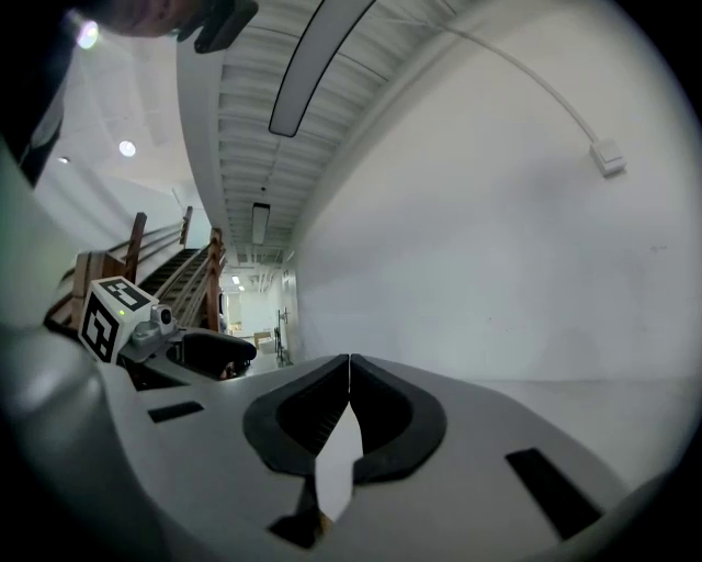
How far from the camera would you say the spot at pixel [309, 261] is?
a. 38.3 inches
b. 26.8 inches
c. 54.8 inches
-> c
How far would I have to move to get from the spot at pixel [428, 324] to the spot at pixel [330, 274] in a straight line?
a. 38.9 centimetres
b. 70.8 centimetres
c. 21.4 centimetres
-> b
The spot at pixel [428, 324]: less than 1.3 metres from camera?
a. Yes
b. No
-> a
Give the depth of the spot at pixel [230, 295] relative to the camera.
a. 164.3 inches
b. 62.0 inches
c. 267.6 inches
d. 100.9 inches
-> d
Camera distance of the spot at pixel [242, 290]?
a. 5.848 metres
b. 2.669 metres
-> b
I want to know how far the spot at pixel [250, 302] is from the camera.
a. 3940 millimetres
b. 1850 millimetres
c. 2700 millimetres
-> c
